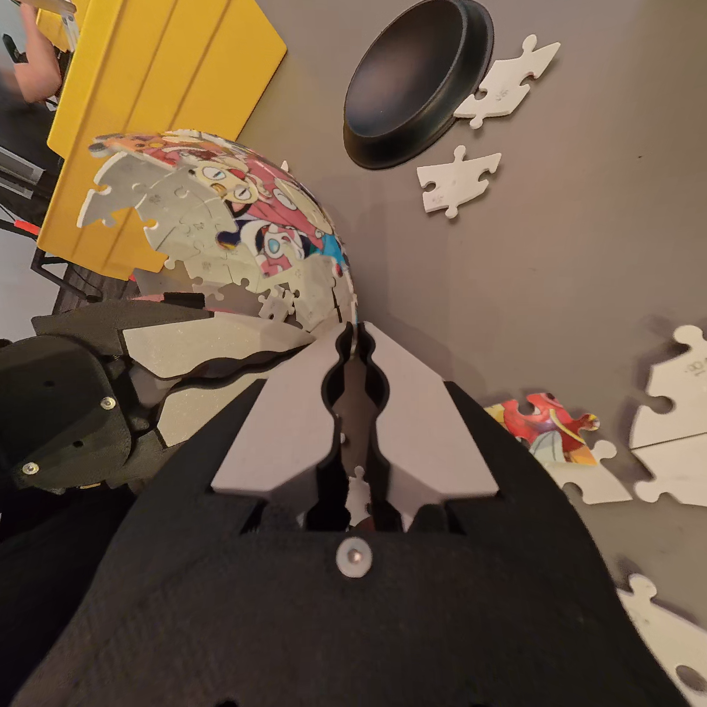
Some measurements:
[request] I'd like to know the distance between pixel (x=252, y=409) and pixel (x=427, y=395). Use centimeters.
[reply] 5.1 centimeters
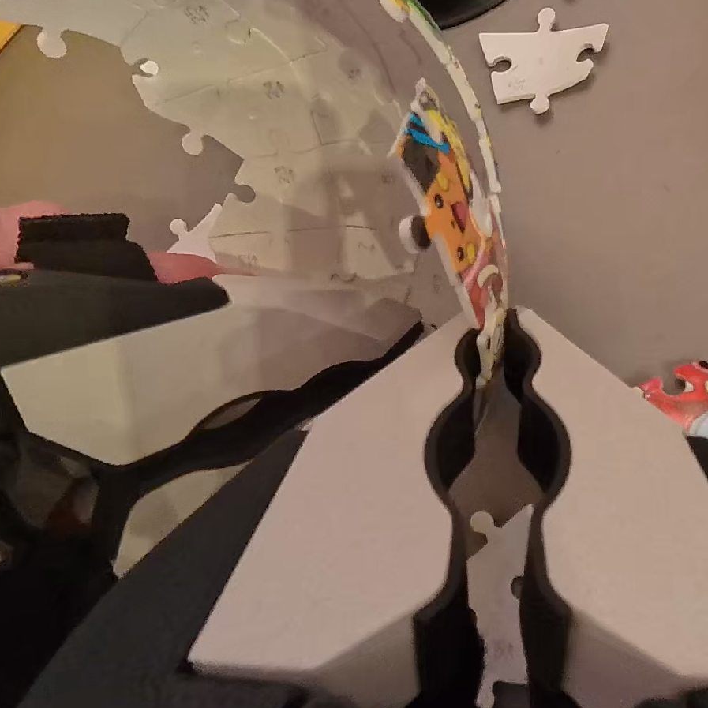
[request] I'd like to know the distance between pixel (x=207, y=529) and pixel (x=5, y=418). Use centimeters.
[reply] 6.0 centimeters
